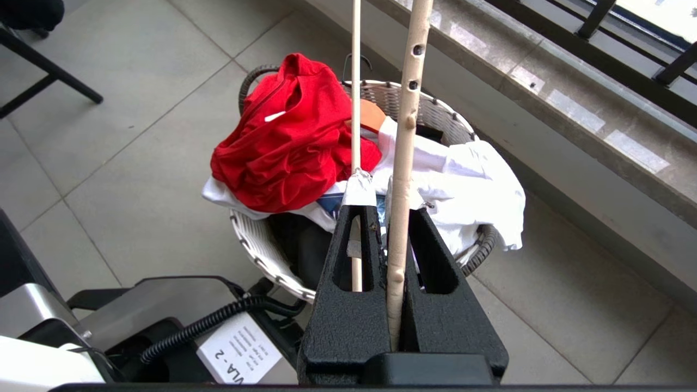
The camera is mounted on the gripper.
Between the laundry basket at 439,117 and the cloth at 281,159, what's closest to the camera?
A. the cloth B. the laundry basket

A. the cloth

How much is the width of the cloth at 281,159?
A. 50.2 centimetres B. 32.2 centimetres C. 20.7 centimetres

C. 20.7 centimetres

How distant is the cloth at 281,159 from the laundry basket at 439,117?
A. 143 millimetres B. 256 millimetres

B. 256 millimetres

